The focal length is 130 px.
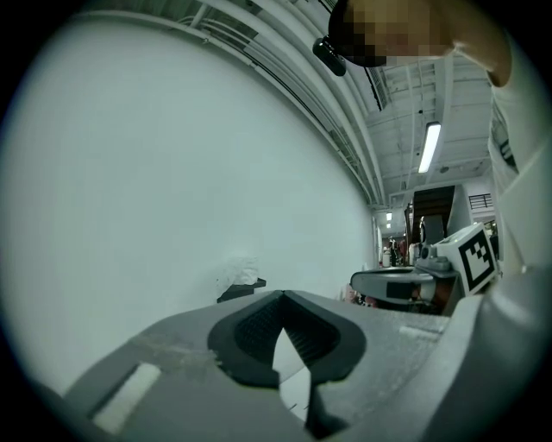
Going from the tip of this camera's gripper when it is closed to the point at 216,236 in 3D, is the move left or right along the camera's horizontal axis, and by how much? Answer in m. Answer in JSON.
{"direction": "left", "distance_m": 0.239}

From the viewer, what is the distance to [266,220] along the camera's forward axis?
66.1 cm

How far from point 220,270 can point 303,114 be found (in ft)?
5.28

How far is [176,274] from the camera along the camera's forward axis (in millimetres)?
353

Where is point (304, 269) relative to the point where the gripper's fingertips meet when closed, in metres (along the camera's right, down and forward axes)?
(0.177, 0.274, 0.730)

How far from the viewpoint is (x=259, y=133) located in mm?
693

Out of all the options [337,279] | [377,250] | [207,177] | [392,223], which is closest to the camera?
[207,177]

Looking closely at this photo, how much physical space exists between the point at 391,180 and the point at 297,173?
2961 mm

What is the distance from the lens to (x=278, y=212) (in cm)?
72.4

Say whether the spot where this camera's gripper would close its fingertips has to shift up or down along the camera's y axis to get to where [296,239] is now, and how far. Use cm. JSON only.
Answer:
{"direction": "down", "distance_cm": 6.2}

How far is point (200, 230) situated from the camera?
0.43 m

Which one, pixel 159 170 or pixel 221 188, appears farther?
pixel 221 188

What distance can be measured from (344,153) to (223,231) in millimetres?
2004

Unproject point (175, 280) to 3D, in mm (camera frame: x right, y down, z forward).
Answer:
(-338, 199, 348)

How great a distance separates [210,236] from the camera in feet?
1.49

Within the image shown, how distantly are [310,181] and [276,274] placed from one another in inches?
30.11

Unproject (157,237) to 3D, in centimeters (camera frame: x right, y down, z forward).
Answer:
(-38.3, 5.3, 33.0)

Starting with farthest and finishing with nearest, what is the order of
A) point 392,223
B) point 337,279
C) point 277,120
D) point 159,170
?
point 392,223 > point 337,279 > point 277,120 > point 159,170

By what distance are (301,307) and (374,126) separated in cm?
235.4

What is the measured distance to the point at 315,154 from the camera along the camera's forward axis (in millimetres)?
1196

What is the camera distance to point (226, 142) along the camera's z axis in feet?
1.77

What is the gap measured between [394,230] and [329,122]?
16.880 ft

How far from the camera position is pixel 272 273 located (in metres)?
0.64

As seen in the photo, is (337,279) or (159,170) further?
(337,279)

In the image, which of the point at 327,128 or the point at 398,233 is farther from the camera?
the point at 398,233

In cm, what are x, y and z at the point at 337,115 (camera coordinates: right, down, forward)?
(61.6, -108.7, 105.1)

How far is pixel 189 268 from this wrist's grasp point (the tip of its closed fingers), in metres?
0.43
